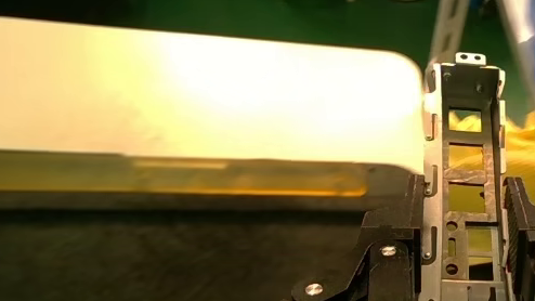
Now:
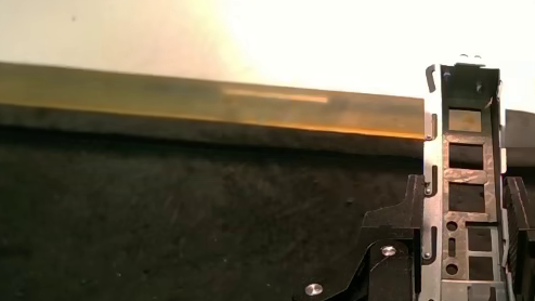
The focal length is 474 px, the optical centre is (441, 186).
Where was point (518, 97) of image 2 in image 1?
[387, 151]
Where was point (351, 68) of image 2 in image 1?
[247, 134]
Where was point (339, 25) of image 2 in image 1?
[236, 95]
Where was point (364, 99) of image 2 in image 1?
[256, 163]
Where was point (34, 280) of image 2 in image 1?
out of view
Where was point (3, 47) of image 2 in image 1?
out of view
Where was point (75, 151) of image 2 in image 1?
[2, 224]
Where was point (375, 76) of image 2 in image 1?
[267, 139]
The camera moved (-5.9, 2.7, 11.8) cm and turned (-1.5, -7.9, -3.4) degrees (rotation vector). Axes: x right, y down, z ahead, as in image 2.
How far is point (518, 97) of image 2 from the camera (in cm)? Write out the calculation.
In image 1: (387, 151)
Lens distortion: small
With the camera's turn undone = (387, 151) rotated by (1.5, 7.9, 3.4) degrees = (455, 138)
Disparity in x = 455 - 518 = -63 px
Pixels from centre = 455 - 441 = 14 px
Depth = (focal length · move right - pixels from centre · move ahead) / disparity = (474 · (-5.9) - 14 · 11.8) / (-63) = (-2796.6 - 165.2) / (-63) = -2961.8 / (-63) = 47.0 cm
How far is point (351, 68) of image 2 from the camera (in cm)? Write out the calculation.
In image 1: (247, 134)
Lens distortion: small
With the camera's turn undone = (247, 134) rotated by (1.5, 7.9, 3.4) degrees = (323, 115)
Disparity in y = 115 - 68 = 47 px
Pixels from centre = 115 - 186 = -71 px
Depth = (focal length · move down - pixels from centre · move ahead) / disparity = (474 · 2.7 - (-71) · 11.8) / 47 = (1279.8 - (-837.8)) / 47 = 2117.6 / 47 = 45.1 cm
